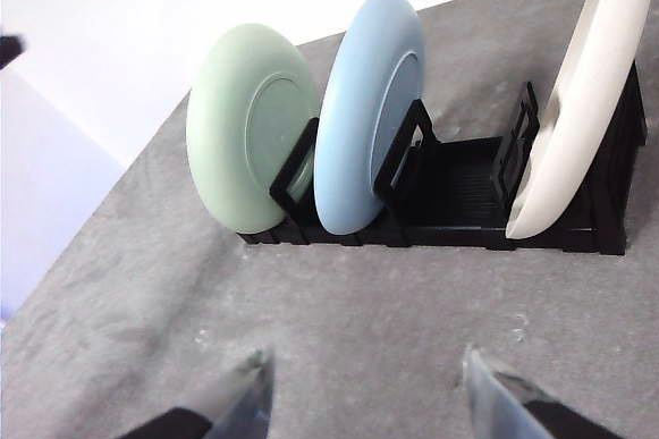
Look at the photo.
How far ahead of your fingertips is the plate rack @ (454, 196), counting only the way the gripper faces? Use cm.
33.8

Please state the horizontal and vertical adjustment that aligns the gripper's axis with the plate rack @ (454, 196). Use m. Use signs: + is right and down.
0.075, 0.040

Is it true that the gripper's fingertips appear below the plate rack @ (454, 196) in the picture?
yes

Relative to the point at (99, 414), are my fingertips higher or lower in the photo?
higher

